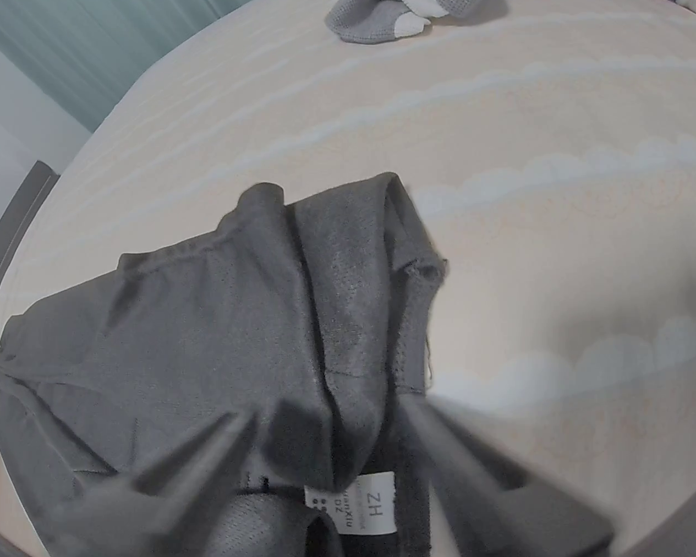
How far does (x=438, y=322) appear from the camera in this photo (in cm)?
9.8

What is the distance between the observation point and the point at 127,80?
4.310ft

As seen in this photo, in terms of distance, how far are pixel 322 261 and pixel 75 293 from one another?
265mm

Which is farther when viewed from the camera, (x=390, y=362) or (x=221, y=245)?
(x=221, y=245)

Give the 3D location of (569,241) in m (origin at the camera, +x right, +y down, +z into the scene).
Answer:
(0.082, -0.012, 0.090)

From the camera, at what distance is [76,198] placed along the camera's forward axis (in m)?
0.400

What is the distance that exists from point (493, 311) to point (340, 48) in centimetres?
26.0

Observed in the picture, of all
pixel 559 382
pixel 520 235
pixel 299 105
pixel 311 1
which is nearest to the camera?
pixel 559 382

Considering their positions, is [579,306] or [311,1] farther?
[311,1]

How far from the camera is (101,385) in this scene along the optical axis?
139 mm

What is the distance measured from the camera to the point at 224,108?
0.826 ft

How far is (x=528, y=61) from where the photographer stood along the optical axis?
0.431 ft

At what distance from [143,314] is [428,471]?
17.0 centimetres

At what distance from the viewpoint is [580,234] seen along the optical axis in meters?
0.090

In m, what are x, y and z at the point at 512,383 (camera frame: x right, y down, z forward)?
(0.052, 0.033, 0.082)

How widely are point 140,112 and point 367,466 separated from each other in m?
0.738

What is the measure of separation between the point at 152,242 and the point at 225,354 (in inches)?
5.41

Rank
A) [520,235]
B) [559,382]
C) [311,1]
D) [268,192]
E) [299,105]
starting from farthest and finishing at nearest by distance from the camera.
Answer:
[311,1], [299,105], [268,192], [520,235], [559,382]

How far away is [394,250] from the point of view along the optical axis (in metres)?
0.099

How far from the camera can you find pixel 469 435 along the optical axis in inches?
2.96

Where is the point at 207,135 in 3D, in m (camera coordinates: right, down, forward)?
(-0.134, -0.138, 0.234)

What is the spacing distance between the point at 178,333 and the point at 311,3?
547 millimetres

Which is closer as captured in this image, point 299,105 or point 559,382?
point 559,382
